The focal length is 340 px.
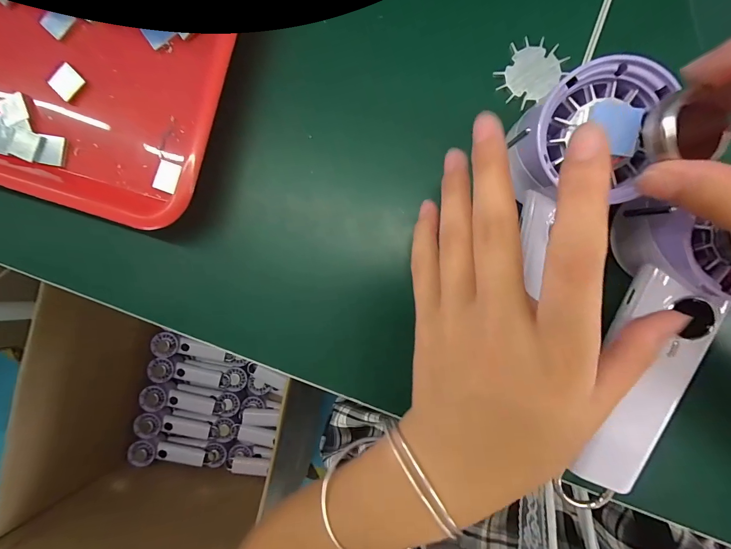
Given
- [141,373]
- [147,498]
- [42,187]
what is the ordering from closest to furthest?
1. [42,187]
2. [147,498]
3. [141,373]

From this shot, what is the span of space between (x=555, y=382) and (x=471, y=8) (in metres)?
0.603

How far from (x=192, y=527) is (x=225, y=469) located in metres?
0.124

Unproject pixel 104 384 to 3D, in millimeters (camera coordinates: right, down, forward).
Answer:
(-546, 231, 705)

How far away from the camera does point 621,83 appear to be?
0.154m

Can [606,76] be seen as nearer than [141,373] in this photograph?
Yes

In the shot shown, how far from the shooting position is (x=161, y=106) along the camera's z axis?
0.232m

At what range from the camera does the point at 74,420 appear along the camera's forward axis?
0.620 metres

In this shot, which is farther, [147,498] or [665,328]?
[147,498]

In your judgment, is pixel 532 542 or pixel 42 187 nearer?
pixel 42 187

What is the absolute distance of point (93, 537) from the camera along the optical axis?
598 millimetres

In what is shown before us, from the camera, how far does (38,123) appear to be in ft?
0.780

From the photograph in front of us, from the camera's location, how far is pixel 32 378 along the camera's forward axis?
0.505 metres

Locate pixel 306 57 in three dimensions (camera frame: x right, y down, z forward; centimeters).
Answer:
(-8.5, -31.6, 49.1)

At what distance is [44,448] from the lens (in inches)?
21.66

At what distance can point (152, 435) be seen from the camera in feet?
2.427

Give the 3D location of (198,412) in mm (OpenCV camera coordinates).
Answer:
(-395, 326, 798)

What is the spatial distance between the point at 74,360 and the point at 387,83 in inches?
29.04

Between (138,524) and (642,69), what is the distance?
971mm

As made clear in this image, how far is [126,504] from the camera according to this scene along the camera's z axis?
647mm

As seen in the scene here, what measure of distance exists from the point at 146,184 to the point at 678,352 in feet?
1.076

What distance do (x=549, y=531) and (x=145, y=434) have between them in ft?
2.570

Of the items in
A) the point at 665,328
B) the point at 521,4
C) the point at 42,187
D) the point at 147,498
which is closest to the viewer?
the point at 665,328
